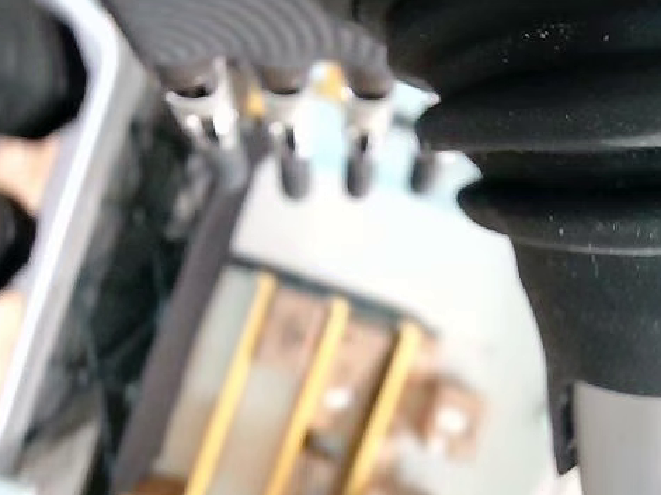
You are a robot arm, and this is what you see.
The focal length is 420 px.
Give me the range from the camera to the point at (577, 285). Measure in centimetres. Digits only.
7.3

What is the direct line distance between the point at (268, 0) and the point at (417, 42), in centimetres? Digits only.
3.4

What's the straight distance from the point at (577, 285) over to the point at (608, 211), in centimetres? Digits only.
1.4

What depth does the camera see the point at (608, 211) at, in centimetres? Digits only.
6.5

nearer the camera? the point at (646, 260) or the point at (119, 23)
point at (646, 260)

depth of the point at (268, 0)
Measure in centimetres. Digits only.
8.6

10 cm — is the point at (514, 166) closer than that to the camera? Return a boolean.
True

distance camera the point at (417, 42)
Measure in centimetres. Digits only.
7.1

